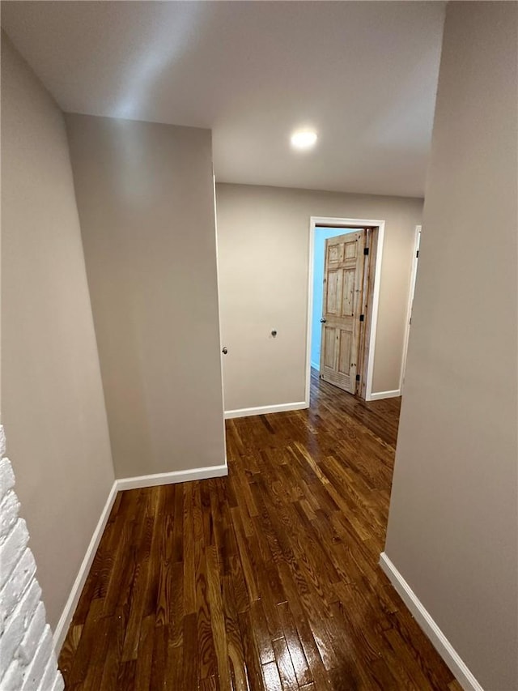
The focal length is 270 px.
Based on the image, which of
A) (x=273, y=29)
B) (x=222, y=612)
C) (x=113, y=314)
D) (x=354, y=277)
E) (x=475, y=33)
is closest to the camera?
(x=475, y=33)

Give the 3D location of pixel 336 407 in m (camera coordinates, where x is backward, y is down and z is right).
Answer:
(-3.36, 0.77, 0.96)

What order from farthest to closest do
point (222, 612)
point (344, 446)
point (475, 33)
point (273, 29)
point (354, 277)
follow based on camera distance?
point (354, 277) → point (344, 446) → point (222, 612) → point (273, 29) → point (475, 33)

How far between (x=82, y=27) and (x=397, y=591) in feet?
9.02

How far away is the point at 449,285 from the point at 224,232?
2.19 meters

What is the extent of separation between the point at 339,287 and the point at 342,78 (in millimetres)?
2620

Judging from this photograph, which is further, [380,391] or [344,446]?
[380,391]

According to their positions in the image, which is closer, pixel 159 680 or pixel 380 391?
pixel 159 680

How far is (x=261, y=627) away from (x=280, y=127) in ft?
8.58

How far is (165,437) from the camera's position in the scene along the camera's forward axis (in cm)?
202

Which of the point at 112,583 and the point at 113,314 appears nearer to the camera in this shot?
the point at 112,583

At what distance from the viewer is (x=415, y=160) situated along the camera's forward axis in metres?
2.12

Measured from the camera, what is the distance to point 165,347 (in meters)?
1.88

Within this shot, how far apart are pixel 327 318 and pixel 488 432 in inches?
130

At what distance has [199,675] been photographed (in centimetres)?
104

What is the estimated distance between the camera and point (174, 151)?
1663mm

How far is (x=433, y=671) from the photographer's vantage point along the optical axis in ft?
3.47

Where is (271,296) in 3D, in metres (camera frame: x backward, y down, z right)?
(-2.95, -0.53, 0.14)

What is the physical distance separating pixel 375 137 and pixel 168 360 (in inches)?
80.0

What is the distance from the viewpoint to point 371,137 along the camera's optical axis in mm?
1792

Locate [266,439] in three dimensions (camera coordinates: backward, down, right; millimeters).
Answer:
(-2686, 927, 76)

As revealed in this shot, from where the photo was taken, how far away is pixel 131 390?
1896 mm

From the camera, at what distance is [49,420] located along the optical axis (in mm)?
1174
